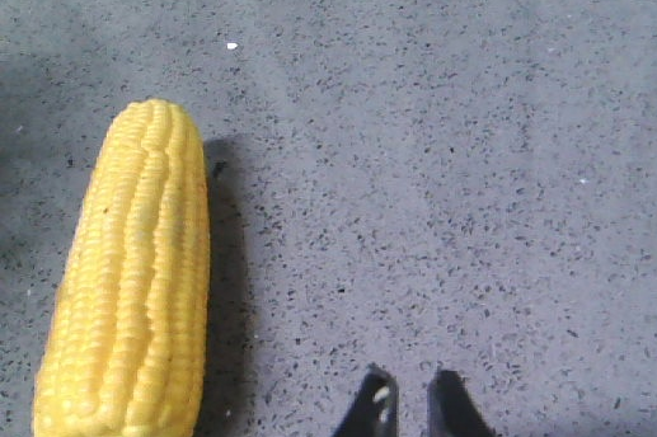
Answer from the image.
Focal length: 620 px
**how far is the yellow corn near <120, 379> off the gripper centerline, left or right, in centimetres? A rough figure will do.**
Close to 9 cm left.

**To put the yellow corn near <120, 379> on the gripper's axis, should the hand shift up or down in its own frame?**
Go down.

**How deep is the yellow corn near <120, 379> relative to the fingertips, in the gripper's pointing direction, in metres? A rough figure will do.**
0.06 m.

